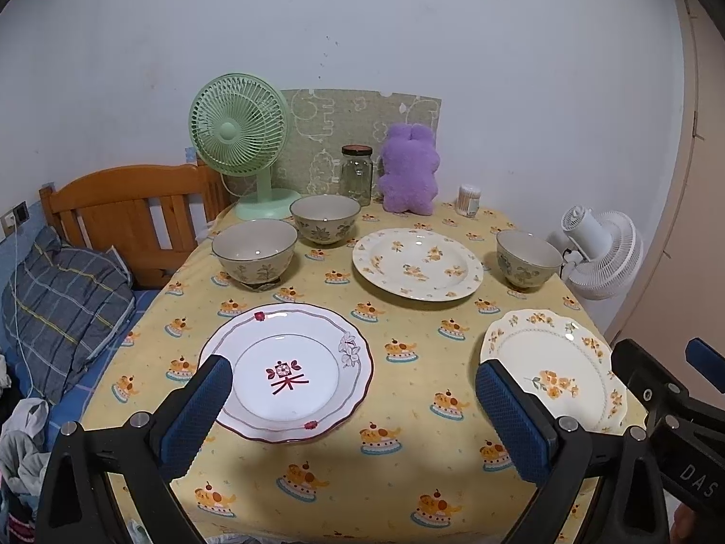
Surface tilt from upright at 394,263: 78°
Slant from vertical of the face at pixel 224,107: 6°
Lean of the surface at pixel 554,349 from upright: 74°
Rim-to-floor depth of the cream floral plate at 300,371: 2.7 cm
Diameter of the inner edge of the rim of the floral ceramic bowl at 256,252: 11.5 cm
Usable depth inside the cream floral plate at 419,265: 2.8 cm
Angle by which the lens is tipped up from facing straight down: 56°
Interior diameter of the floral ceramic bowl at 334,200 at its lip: 11.2 cm
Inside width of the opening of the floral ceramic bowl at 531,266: 11.6 cm
